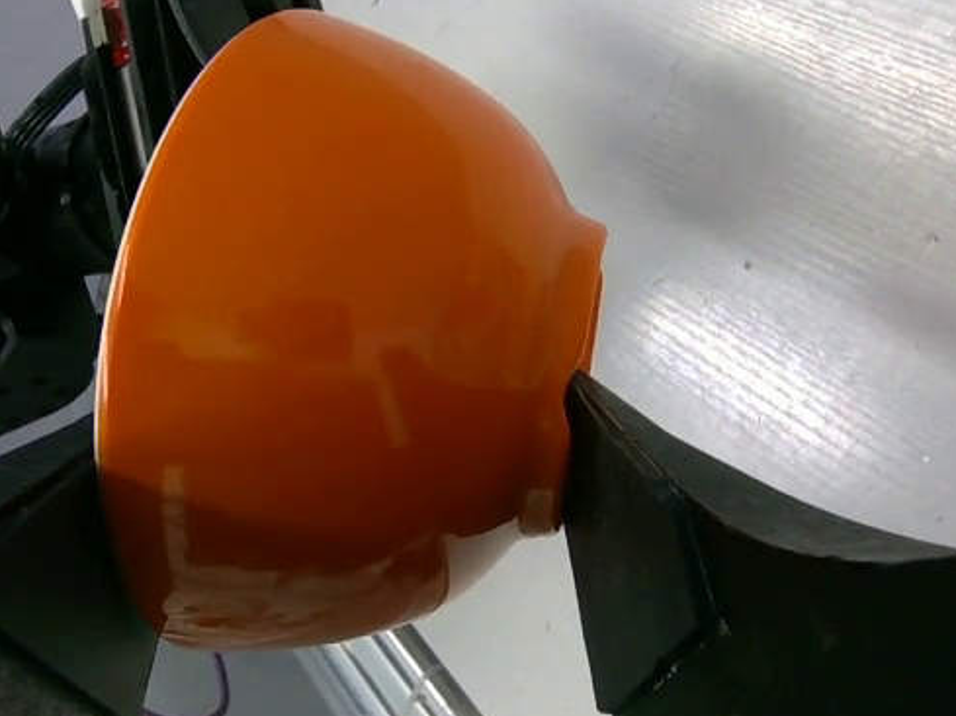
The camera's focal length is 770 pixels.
Operator: The orange bowl width (mm)? Number only.
Robot: 65
Operator: How much length does the orange bowl have (mm)? Number only.
Robot: 94
Operator: Estimate the distance from the camera to the orange bowl. Report lengths in mm. Number only.
Robot: 98
